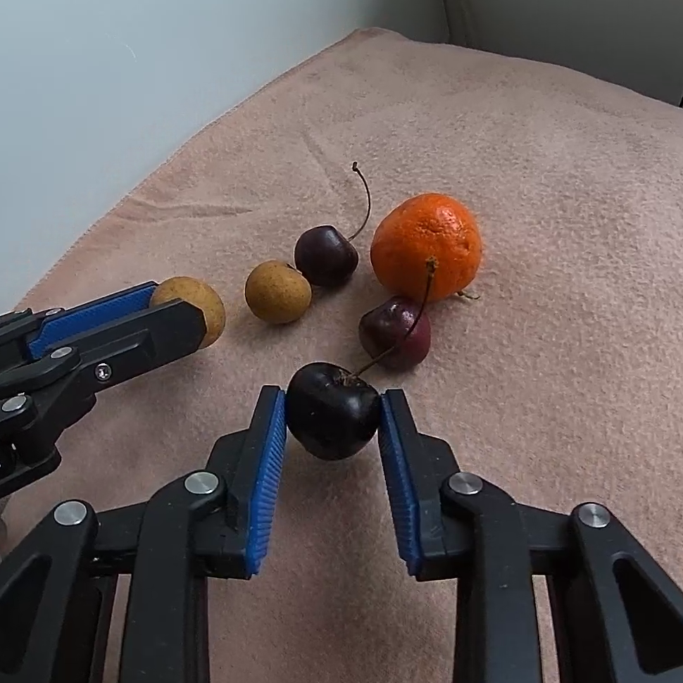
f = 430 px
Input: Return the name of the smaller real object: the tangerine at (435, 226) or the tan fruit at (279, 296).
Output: the tan fruit
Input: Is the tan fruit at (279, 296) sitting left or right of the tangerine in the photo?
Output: left
